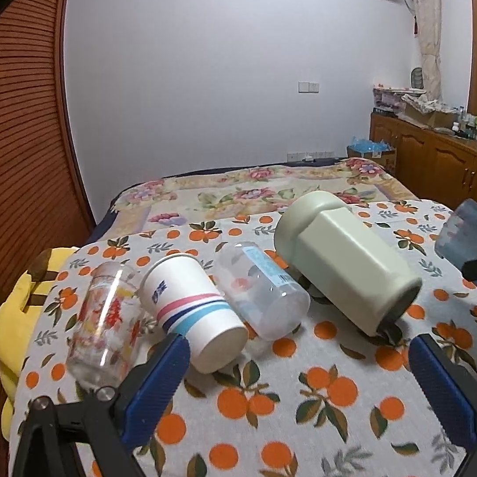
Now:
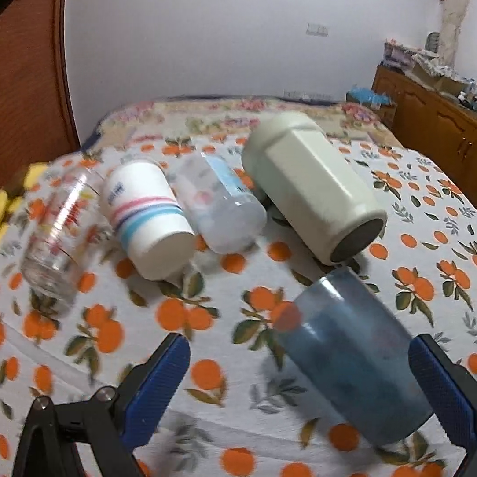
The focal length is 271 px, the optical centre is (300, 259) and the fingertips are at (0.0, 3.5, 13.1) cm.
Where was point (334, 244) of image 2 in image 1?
[379, 319]
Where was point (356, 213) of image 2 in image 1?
[395, 286]
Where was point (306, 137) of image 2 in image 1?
[334, 215]
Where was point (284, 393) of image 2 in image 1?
[352, 460]
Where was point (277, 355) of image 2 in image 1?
[340, 428]
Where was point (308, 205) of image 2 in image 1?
[349, 285]
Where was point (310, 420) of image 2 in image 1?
out of view
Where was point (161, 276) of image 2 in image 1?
[216, 368]
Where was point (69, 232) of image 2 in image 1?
[112, 329]
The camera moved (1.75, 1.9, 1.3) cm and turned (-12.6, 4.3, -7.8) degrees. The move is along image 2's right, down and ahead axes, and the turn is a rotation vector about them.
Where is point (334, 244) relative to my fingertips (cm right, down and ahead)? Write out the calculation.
Match in image 1: (379, 319)
Lens distortion: too large to triangulate
Estimated depth ≈ 20.1 cm
Right of the camera = (x − centre x) × depth / focal length = (334 − 300) × 20.1 / 271 = 2.5 cm
Down from the camera = (y − centre y) × depth / focal length = (244 − 259) × 20.1 / 271 = -1.1 cm
From the fingertips = (right, down, depth) − fingertips = (2.5, -1.1, 20.1) − (0.0, 3.5, 13.1) = (2.5, -4.6, 7.0) cm
Would closing now pinch that exact spot? no
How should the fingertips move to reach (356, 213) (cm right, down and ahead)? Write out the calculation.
Match in image 1: (395, 286)
Lens distortion: too large to triangulate
Estimated depth ≈ 19.1 cm
Right of the camera = (x − centre x) × depth / focal length = (356 − 300) × 19.1 / 271 = 3.9 cm
Down from the camera = (y − centre y) × depth / focal length = (213 − 259) × 19.1 / 271 = -3.2 cm
From the fingertips = (right, down, depth) − fingertips = (3.9, -3.2, 19.1) − (0.0, 3.5, 13.1) = (3.9, -6.7, 6.0) cm
Would closing now pinch that exact spot? no
